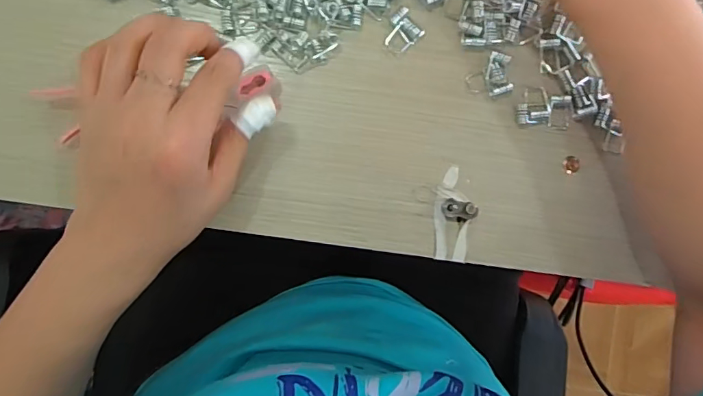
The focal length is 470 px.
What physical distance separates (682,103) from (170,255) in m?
0.284

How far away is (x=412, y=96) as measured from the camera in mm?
316

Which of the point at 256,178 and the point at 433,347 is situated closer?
the point at 256,178

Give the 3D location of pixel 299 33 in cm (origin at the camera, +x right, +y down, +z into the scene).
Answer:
(-3.3, -10.6, 30.4)

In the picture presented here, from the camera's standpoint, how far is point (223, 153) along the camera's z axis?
0.848 ft

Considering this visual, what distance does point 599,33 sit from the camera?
0.838ft

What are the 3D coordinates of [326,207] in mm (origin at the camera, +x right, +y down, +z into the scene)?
(-17, 6, 314)

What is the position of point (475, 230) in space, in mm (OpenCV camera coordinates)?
(83, 22, 314)

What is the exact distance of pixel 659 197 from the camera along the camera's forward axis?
0.888ft

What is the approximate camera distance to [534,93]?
12.28 inches

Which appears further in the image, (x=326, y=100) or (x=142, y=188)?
(x=326, y=100)

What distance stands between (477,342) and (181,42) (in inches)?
15.52

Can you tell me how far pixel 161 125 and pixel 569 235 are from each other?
0.263m

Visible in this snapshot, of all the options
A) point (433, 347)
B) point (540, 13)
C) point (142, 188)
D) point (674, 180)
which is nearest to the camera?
point (142, 188)

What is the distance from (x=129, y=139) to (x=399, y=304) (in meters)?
0.260

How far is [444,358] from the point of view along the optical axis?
379mm

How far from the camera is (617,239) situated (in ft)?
1.049

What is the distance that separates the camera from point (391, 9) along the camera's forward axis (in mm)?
312

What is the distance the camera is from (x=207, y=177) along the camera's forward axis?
0.249 meters

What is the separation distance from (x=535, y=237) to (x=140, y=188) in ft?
0.800

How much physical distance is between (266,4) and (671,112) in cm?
24.2

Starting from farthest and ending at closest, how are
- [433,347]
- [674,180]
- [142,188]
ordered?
[433,347] > [674,180] > [142,188]

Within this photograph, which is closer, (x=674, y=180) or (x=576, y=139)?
(x=674, y=180)
